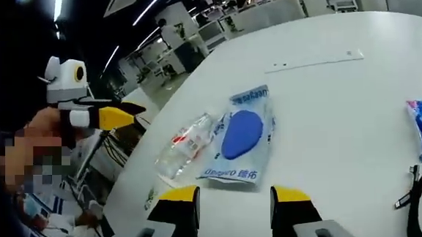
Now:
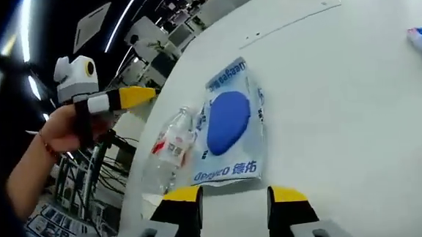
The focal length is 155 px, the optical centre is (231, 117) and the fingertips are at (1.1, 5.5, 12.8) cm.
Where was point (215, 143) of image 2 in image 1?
[228, 149]
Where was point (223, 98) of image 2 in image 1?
[242, 115]
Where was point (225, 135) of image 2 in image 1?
[237, 146]
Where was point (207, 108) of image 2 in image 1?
[227, 119]
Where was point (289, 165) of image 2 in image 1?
[279, 180]
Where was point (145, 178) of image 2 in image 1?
[160, 161]
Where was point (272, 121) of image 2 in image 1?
[277, 145]
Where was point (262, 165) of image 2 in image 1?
[261, 175]
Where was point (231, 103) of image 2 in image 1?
[248, 122]
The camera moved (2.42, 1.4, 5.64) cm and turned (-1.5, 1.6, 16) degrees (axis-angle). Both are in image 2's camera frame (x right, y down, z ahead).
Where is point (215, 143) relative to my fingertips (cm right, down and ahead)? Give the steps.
In image 1: (228, 149)
Lens distortion: small
Corrected for the turn = (228, 149) rotated by (1.5, -1.6, -16) degrees = (232, 145)
Disparity in x = 232 - 215 = 17 px
Pixels from centre = 232 - 231 = 1 px
Depth = (focal length * move right - pixels from centre * move ahead) / disparity = (155 * 2.42 - 1 * 5.64) / 17 = (375.1 - 5.64) / 17 = 369.46 / 17 = 21.7 cm
Right of the camera = (x - centre x) * depth / focal length = (215 - 231) * 21.7 / 155 = -2.2 cm
Down from the camera = (y - centre y) * depth / focal length = (143 - 117) * 21.7 / 155 = 3.6 cm
Offset = (right, down, depth) - fingertips = (-2.2, 3.6, 21.7) - (1.1, 5.5, 12.8) = (-3.3, -1.9, 8.9) cm
If I closed now, would that point be between the fingertips? no
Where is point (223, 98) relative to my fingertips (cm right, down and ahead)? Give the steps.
In image 1: (242, 115)
Lens distortion: small
Corrected for the turn = (242, 115) rotated by (1.5, -1.6, -16) degrees = (236, 109)
Disparity in x = 236 - 223 = 13 px
Pixels from centre = 236 - 231 = 5 px
Depth = (focal length * move right - pixels from centre * move ahead) / disparity = (155 * 2.42 - 5 * 5.64) / 13 = (375.1 - 28.2) / 13 = 346.9 / 13 = 26.7 cm
Right of the camera: about -1.5 cm
Down from the camera: about -3.4 cm
Offset = (right, down, depth) - fingertips = (-1.5, -3.4, 26.7) - (1.1, 5.5, 12.8) = (-2.6, -8.9, 13.9) cm
If I closed now, would that point be between the fingertips? no
